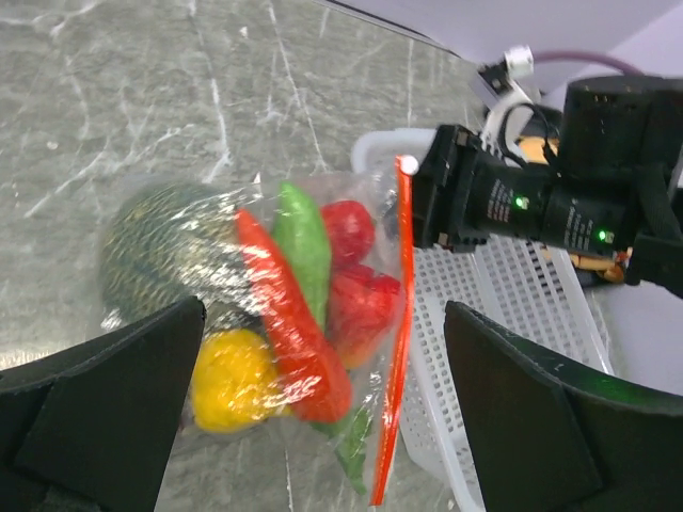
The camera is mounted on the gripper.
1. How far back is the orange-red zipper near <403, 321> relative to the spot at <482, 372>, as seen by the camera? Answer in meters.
about 0.196 meters
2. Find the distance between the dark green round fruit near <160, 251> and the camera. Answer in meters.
about 0.256 meters
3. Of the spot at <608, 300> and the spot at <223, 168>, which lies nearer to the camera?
the spot at <223, 168>
